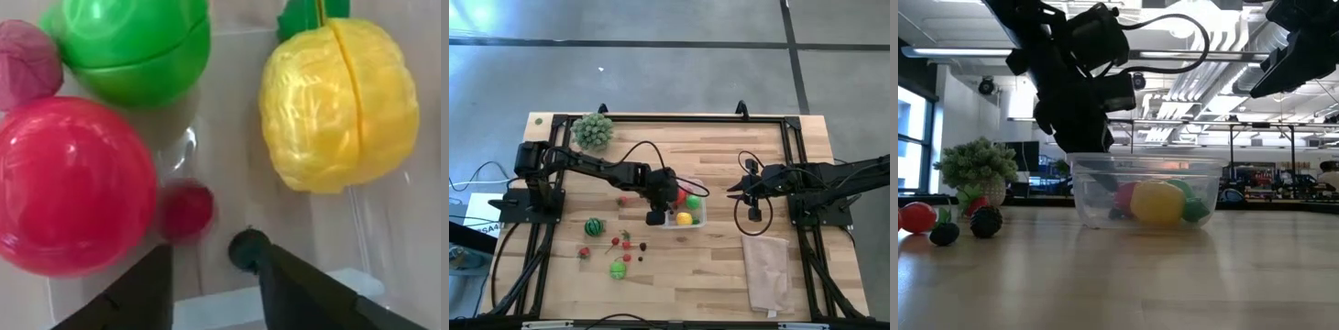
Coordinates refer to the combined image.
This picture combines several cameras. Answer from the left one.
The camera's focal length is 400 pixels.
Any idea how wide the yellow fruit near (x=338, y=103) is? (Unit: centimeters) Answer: 5.3cm.
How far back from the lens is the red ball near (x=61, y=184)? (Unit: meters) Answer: 0.103m.
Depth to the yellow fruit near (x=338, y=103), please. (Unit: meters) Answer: 0.115m.
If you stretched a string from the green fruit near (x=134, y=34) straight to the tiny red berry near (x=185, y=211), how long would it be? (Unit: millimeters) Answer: 62mm.
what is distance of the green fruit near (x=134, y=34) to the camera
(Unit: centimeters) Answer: 11.2cm.
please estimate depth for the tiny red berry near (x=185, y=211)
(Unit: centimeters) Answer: 14.3cm.
